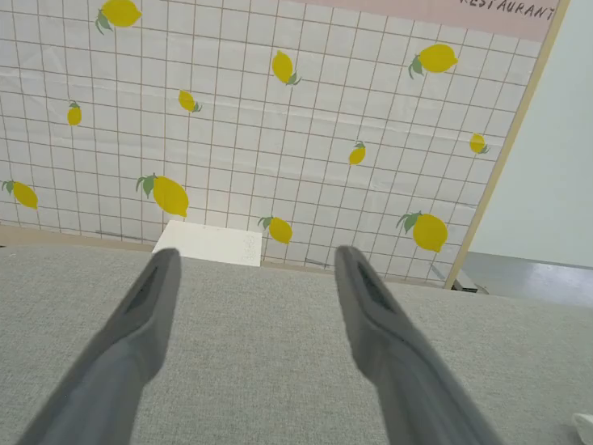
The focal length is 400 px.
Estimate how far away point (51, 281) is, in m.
0.357
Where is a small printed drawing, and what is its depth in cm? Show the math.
Pixel: (169, 194)
Endpoints: (145, 176), (186, 209)
Size in pixels = √((186 − 145)² + (209 − 176)²) = 53 px
Real size ≈ 11.8 cm
Depth = focal length × real size / size in pixels = 400 × 11.8 / 53 = 89.1 cm
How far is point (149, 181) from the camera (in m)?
0.911
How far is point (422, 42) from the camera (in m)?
0.740
